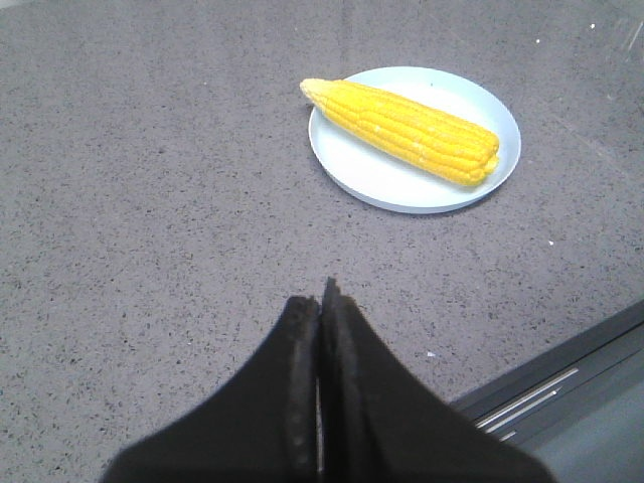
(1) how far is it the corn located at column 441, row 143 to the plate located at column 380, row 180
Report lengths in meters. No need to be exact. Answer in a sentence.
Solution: Going straight from the corn located at column 441, row 143 to the plate located at column 380, row 180 covers 0.06 meters.
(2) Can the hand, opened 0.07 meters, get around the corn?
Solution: yes
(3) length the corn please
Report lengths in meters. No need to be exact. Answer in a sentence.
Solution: Judging from the image, the corn is about 0.18 meters long.
